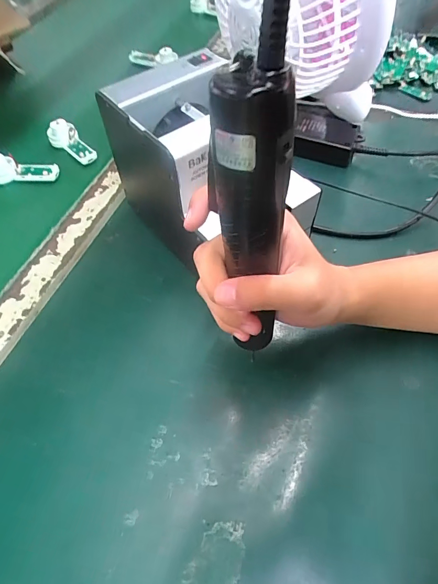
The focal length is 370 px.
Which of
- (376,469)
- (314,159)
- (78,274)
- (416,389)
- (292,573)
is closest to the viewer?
(292,573)

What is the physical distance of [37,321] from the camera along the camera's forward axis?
14.43 inches

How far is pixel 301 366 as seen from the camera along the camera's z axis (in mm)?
336

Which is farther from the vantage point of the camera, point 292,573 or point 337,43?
point 337,43

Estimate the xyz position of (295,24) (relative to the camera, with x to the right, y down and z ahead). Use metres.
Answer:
(0.087, -0.306, 0.423)

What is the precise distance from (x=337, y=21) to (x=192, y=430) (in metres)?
0.482

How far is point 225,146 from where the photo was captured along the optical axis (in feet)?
0.558

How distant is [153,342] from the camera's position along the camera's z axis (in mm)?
351

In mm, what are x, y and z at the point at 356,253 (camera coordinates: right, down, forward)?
(161, -45, 433)

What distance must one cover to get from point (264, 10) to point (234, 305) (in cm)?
14.6

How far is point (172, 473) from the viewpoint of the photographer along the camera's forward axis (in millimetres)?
292

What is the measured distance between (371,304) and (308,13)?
1.208ft

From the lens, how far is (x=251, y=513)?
274mm

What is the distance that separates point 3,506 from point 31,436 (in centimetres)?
5.1

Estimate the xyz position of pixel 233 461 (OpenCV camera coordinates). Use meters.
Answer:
(0.012, 0.136, 0.295)

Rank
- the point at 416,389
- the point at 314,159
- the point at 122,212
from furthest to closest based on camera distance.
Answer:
1. the point at 314,159
2. the point at 122,212
3. the point at 416,389

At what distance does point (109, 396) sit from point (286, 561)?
0.186 m

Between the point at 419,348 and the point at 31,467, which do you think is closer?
the point at 31,467

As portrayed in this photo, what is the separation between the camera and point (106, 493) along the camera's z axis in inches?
11.19

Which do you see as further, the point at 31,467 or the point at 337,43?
the point at 337,43

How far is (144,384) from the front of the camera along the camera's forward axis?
330 millimetres

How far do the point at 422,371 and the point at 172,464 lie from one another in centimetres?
23.1

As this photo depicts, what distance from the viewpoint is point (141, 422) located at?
1.028ft
